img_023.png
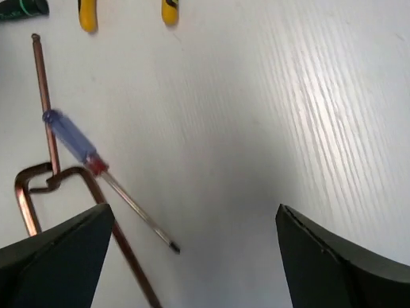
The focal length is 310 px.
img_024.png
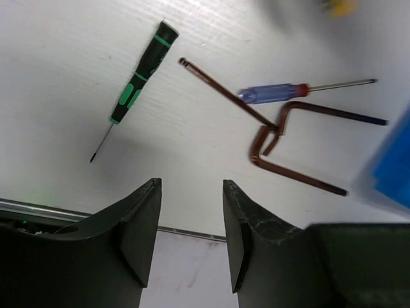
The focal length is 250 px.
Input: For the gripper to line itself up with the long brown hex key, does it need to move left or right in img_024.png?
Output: Right.
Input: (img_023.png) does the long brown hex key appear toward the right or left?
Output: Left.
